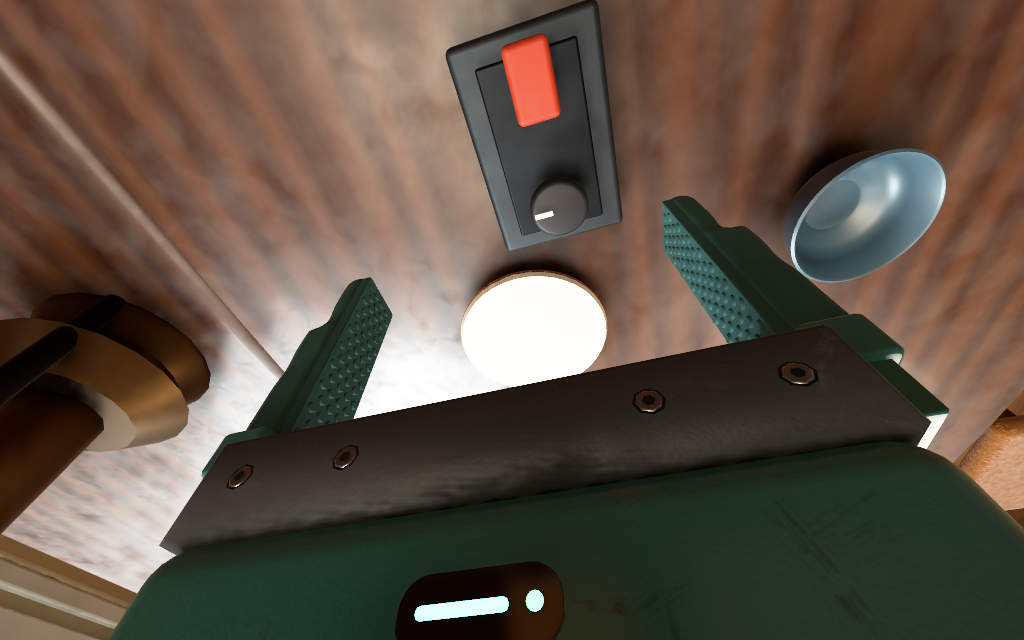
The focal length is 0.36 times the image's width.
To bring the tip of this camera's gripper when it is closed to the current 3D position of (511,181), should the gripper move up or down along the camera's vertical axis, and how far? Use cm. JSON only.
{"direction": "up", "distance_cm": 8.1}

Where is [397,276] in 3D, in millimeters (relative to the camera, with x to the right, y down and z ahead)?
(-111, -42, 379)

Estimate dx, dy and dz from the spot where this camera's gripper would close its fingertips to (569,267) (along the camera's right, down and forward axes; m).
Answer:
(0.054, -0.028, 0.225)

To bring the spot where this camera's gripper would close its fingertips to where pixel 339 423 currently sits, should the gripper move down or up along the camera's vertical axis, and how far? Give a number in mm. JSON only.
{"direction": "down", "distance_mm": 41}

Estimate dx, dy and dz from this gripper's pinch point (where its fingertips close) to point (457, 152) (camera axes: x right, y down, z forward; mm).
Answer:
(-44, -112, 161)

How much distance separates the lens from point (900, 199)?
32.3 cm

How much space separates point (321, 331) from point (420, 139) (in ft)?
0.754

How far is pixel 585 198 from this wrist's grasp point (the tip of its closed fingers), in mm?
147

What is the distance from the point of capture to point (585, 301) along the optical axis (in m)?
0.363

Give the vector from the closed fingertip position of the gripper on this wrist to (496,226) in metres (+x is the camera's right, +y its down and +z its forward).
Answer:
(-0.015, -0.062, 0.198)

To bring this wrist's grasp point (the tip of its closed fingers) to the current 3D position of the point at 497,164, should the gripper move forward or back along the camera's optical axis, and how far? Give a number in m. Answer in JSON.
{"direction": "forward", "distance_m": 0.139}

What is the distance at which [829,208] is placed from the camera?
34.1cm

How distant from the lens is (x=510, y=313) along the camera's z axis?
1.212ft

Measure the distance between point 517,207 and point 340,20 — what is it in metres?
0.169

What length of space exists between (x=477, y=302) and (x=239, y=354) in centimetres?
28.3

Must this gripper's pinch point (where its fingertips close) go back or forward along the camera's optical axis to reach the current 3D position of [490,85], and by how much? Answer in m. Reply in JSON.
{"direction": "forward", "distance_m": 0.104}

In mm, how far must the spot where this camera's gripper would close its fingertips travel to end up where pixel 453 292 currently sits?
246

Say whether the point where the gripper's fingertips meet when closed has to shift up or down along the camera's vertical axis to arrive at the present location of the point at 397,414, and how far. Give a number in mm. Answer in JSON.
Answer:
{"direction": "down", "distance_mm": 39}

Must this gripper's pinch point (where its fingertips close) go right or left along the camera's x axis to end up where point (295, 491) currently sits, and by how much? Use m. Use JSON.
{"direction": "left", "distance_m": 0.036}

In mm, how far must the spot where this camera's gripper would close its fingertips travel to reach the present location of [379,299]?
56
